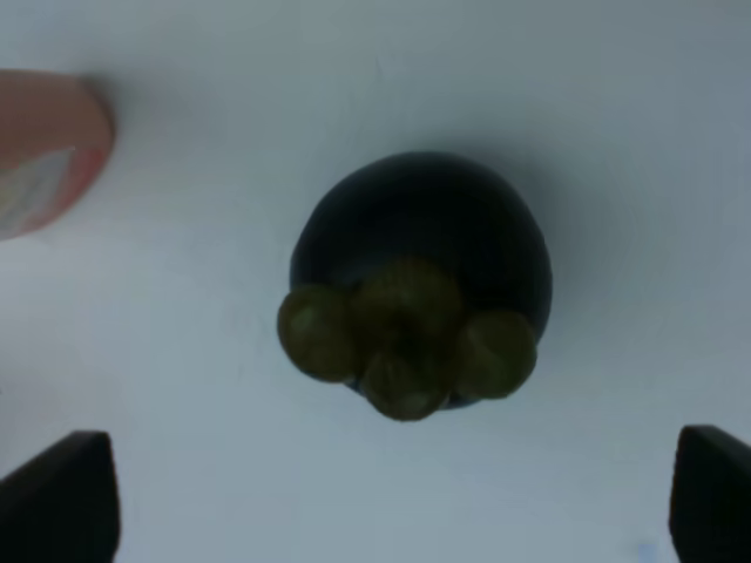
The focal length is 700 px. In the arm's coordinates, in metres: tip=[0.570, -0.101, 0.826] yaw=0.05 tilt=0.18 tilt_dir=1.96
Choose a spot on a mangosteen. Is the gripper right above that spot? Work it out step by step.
Mangosteen: at (418, 283)
Spot straight below the gripper: (404, 402)
Offset right in the image ≈ 0.002 m
Offset up in the image ≈ 0.025 m
Image right, in the arm's axes = (cos(yaw), sin(yaw)) = (cos(0.05), sin(0.05)) = (0.999, 0.050)
Image up, in the arm's axes = (-sin(yaw), cos(yaw)) = (-0.050, 0.999)
Move = offset right × image right + offset up × image up = 0.002 × (0.999, 0.050) + 0.025 × (-0.050, 0.999) = (0.001, 0.025) m
Goal = tip + move = (0.570, -0.101) + (0.001, 0.025) = (0.571, -0.076) m
Length of the move = √(0.001² + 0.025²) = 0.025 m
Lined up (within 0.02 m)? 0.025 ≥ 0.02, so no
